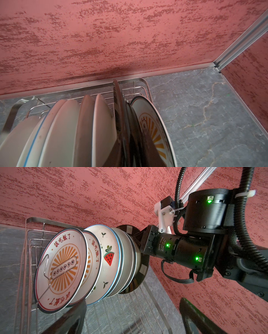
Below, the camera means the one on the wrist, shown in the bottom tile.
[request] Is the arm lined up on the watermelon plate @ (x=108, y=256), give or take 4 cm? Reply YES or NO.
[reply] NO
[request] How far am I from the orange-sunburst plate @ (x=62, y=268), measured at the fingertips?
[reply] 21.1 cm
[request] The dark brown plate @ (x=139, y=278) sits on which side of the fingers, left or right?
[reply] right
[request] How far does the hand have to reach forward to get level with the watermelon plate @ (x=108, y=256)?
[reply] 15.0 cm
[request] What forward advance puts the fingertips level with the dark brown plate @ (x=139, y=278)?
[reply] 15.4 cm
